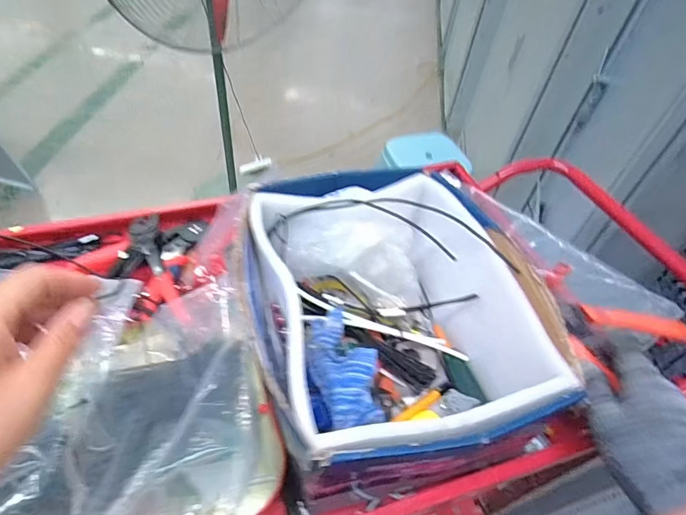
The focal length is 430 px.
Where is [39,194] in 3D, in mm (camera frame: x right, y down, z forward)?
(-1356, -280, 1835)

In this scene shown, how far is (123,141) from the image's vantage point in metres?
2.095

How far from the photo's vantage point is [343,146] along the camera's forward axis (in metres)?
2.163

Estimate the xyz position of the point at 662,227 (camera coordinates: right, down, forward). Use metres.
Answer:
(0.646, -0.060, 0.918)

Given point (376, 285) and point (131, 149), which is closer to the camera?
point (376, 285)

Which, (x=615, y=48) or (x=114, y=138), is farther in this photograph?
(x=114, y=138)

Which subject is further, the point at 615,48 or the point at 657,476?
the point at 615,48

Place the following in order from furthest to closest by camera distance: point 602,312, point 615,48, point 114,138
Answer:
point 114,138 → point 615,48 → point 602,312

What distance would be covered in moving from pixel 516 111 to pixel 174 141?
1673 millimetres

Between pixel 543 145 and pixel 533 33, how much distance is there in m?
0.349

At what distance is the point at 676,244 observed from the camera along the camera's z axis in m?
0.918

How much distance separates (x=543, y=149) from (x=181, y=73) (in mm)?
1799

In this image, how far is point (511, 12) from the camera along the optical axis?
1546mm

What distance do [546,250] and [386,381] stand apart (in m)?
0.278

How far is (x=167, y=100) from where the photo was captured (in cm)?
218.6

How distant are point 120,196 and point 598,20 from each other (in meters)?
2.027

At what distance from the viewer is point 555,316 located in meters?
0.360

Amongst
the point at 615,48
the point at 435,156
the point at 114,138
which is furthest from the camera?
the point at 114,138

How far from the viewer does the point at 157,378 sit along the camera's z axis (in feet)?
1.191

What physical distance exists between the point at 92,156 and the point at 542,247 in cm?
211.6

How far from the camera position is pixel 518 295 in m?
0.373

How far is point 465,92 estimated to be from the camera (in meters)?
2.064

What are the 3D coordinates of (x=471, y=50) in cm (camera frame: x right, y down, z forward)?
(58.4, -94.9, 201.9)
